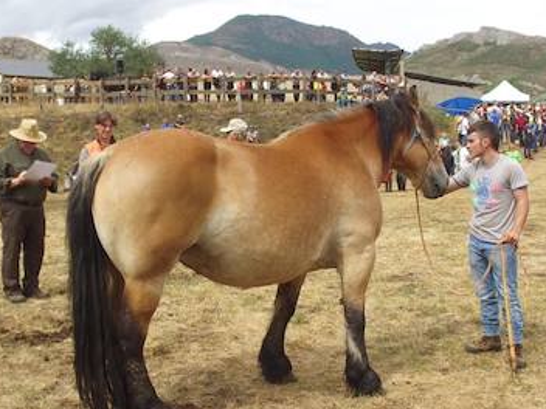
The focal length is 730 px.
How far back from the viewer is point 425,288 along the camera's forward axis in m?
8.86

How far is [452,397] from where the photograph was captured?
5235 mm

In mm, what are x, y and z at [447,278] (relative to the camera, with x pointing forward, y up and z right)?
(9434, -960, 2273)

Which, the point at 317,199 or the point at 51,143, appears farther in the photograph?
the point at 51,143

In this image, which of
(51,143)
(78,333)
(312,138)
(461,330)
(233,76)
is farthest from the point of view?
(233,76)

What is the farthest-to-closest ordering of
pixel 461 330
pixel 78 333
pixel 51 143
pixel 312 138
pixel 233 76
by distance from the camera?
pixel 233 76
pixel 51 143
pixel 461 330
pixel 312 138
pixel 78 333

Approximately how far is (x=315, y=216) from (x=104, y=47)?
233 ft

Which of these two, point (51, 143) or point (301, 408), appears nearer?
point (301, 408)

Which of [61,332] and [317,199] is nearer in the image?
[317,199]

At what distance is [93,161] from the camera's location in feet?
15.7

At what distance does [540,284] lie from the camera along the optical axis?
351 inches

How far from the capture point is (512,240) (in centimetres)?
596

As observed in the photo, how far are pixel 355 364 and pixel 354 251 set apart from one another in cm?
83

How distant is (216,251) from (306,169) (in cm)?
91

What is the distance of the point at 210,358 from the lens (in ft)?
20.9

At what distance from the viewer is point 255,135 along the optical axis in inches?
543

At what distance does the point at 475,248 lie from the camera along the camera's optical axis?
6.25m

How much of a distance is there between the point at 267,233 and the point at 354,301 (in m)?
0.92

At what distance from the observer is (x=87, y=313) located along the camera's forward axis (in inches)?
186

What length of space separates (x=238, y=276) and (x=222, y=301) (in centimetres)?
346

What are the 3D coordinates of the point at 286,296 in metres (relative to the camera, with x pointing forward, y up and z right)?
(5.71, -0.73, 0.11)

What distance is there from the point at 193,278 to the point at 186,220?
5370mm

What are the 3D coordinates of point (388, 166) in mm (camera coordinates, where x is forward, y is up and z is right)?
(5914, 303, 936)
